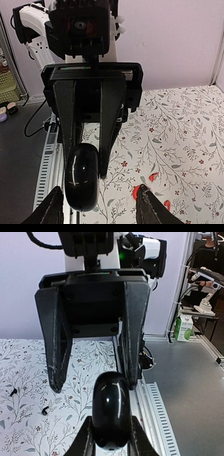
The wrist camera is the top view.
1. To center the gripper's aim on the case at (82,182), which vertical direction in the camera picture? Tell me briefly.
Looks like up.
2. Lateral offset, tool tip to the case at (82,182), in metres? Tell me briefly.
From here, 0.01 m left.
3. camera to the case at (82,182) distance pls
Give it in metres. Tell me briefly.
Estimated at 0.08 m.
